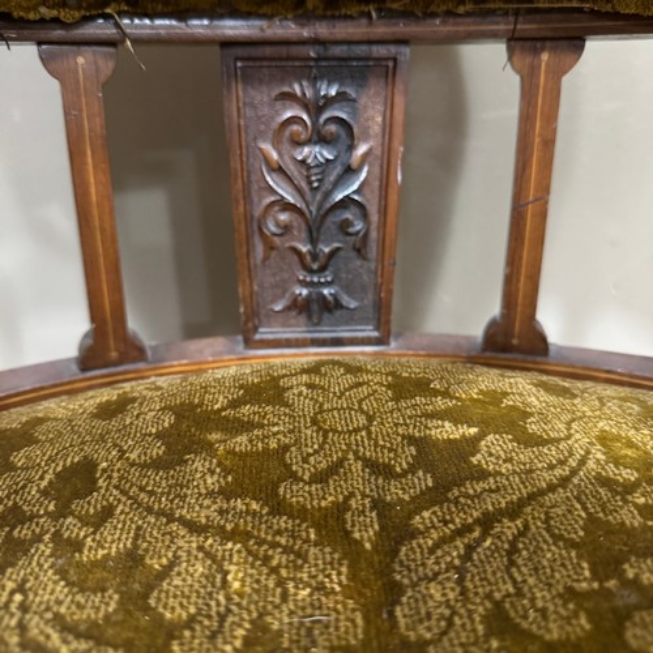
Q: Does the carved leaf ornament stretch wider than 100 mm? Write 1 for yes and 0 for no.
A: 0
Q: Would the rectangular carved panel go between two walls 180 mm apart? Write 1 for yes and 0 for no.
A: 1
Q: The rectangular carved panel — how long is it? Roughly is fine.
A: About 173 mm
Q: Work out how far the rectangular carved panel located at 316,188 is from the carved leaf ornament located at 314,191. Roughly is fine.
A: About 2 mm
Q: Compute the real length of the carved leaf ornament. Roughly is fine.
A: About 144 mm
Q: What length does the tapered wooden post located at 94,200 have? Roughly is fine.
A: About 183 mm
